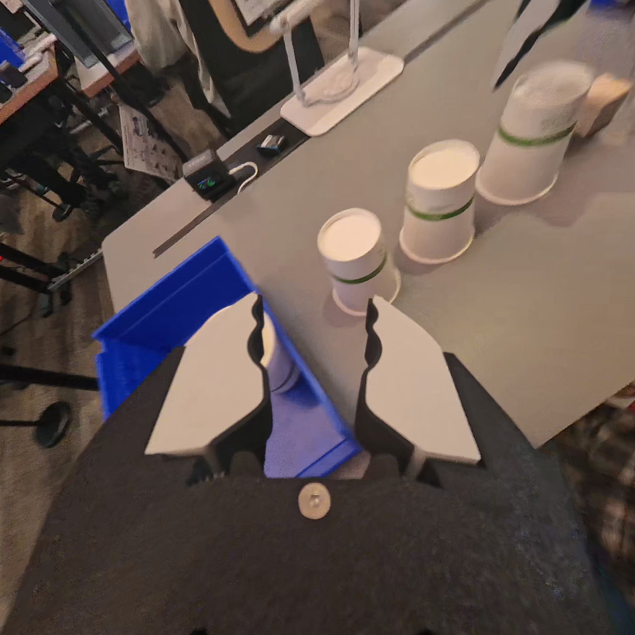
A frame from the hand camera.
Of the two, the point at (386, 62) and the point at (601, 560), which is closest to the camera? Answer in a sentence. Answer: Comparing the point at (386, 62) with the point at (601, 560), the nearer to the camera is the point at (601, 560).
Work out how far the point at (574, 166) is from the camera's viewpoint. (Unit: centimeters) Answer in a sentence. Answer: Looking through the camera, the point at (574, 166) is about 33.3 centimetres away.
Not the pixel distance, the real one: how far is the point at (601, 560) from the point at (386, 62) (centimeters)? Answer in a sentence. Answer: The real-world distance between the point at (601, 560) and the point at (386, 62) is approximately 82.8 centimetres.
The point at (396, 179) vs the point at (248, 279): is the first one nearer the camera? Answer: no
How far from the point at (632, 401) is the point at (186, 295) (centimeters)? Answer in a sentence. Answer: The point at (186, 295) and the point at (632, 401) sit about 57.7 centimetres from each other.
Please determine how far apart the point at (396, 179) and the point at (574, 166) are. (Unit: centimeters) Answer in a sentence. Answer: The 3D distance between the point at (396, 179) and the point at (574, 166) comes to 21.6 centimetres.
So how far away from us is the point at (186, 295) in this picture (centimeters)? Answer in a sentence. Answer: The estimated depth of the point at (186, 295) from the camera is 37.3 centimetres.
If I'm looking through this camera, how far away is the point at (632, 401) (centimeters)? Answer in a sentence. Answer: From where the picture was taken, the point at (632, 401) is about 31.8 centimetres away.
